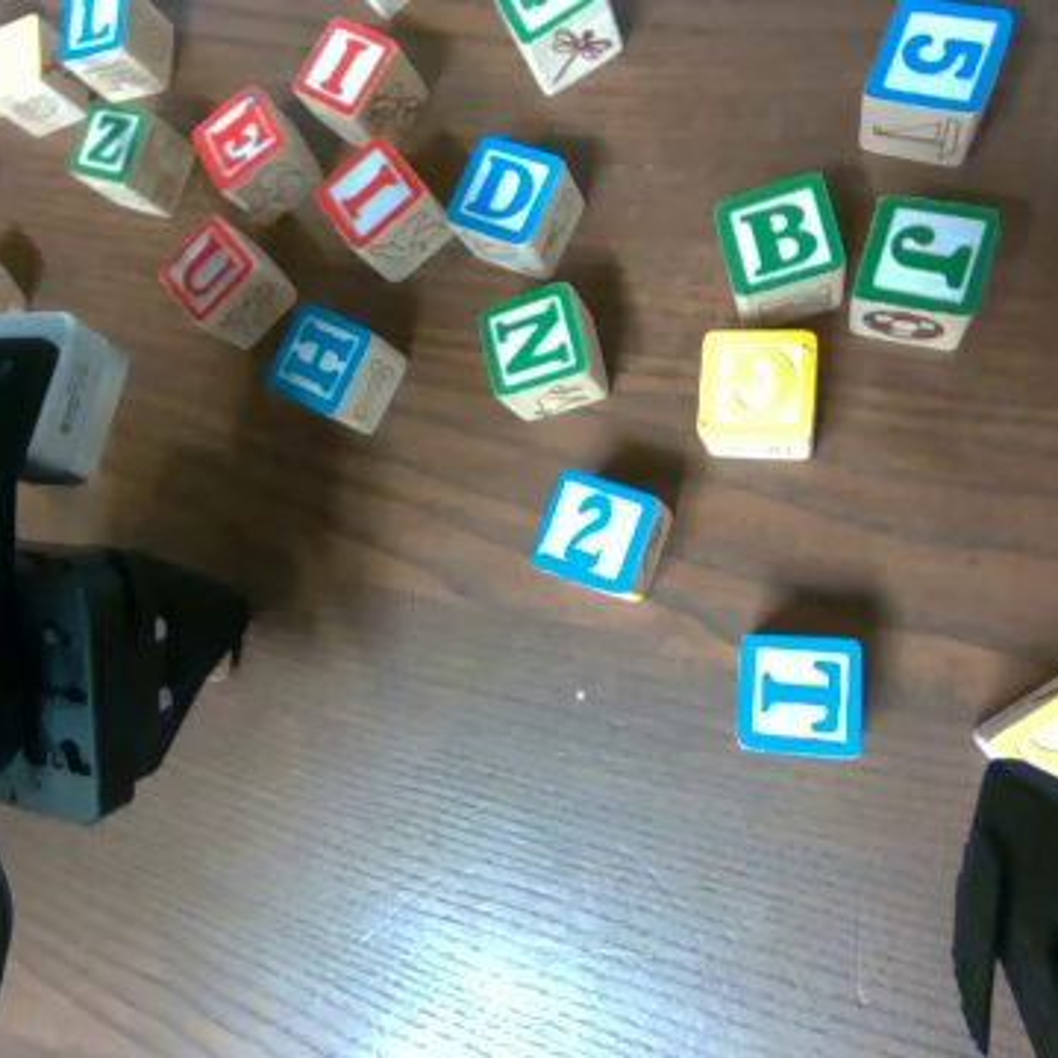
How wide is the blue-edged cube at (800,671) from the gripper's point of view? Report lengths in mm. 30mm
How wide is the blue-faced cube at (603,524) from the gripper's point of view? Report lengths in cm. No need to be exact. 3cm
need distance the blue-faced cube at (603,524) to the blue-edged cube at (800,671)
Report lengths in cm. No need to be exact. 7cm
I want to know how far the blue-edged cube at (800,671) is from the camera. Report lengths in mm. 246mm
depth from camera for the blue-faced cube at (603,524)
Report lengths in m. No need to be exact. 0.27m
